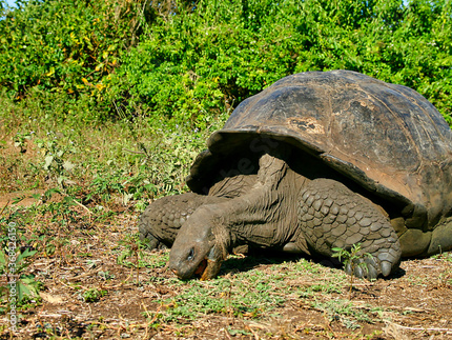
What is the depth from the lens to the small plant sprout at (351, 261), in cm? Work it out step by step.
Opposite edges: (331, 248), (350, 294)
Real size parallel to the image plane ~ 32.8 cm
Size in pixels = sqrt((350 - 331)**2 + (294 - 248)**2) = 50 px
Focal length ~ 480 px
Depth = focal length * real size / size in pixels = 480 * 32.8 / 50 = 314.9 cm
